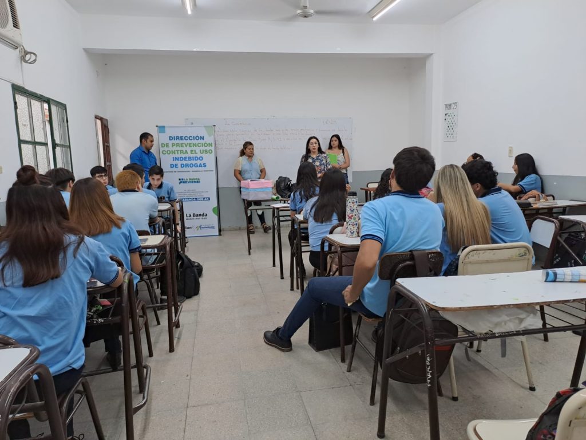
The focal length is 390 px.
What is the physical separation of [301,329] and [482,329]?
1480mm

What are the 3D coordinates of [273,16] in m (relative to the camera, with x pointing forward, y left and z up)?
(5.56, 0.28, 2.89)

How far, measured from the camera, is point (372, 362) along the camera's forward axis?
2.24 metres

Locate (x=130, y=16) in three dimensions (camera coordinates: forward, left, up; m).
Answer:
(5.36, 2.23, 2.78)

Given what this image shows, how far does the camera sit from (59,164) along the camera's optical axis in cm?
421

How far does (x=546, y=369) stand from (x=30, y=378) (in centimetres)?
239

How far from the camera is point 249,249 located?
4.95 meters

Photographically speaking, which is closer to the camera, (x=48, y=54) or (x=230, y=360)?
(x=230, y=360)

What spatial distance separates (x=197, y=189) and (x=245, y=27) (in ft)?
8.19

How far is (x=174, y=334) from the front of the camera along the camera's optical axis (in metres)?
2.68

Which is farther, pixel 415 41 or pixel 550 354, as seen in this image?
pixel 415 41

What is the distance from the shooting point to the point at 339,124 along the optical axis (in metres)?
6.87

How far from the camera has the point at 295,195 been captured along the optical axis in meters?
3.81

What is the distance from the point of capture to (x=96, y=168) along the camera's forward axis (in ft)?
14.0

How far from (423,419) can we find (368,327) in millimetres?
962

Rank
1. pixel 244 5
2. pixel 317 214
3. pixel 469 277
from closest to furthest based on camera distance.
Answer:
pixel 469 277
pixel 317 214
pixel 244 5

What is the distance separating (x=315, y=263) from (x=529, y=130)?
3248 millimetres

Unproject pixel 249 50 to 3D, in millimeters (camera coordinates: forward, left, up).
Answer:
(5750, 636, 2498)

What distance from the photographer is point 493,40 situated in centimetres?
504

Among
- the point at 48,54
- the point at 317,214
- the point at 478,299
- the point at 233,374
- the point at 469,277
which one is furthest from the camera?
the point at 48,54

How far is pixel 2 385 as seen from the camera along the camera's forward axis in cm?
84

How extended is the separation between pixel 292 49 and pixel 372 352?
16.0ft

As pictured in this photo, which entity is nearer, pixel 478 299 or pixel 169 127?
pixel 478 299
